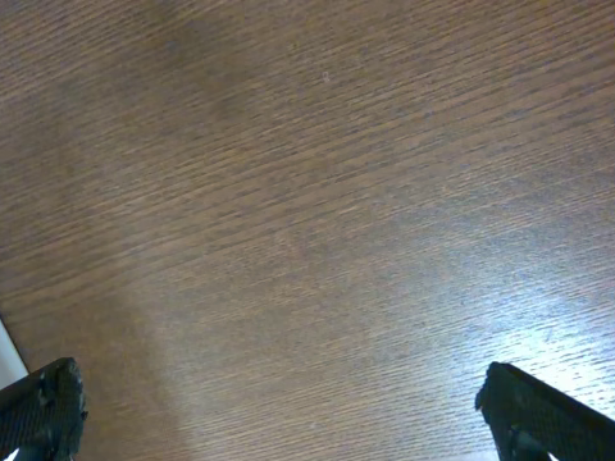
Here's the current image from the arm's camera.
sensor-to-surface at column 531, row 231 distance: 205 millimetres
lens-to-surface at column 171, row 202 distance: 206 millimetres
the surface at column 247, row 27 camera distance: 188 millimetres
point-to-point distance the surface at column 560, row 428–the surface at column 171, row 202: 181 millimetres
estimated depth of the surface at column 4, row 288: 219 millimetres
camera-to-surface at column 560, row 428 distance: 73 millimetres
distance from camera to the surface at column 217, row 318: 219 millimetres
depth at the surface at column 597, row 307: 212 millimetres
